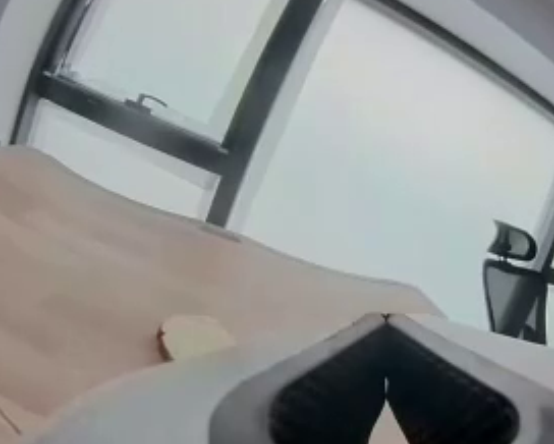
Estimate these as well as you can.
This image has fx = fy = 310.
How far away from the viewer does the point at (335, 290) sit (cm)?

82.1

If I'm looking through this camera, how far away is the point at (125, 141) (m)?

1.216

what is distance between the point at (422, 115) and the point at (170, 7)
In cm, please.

117.3

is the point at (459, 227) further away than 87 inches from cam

no

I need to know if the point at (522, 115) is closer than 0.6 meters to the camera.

no

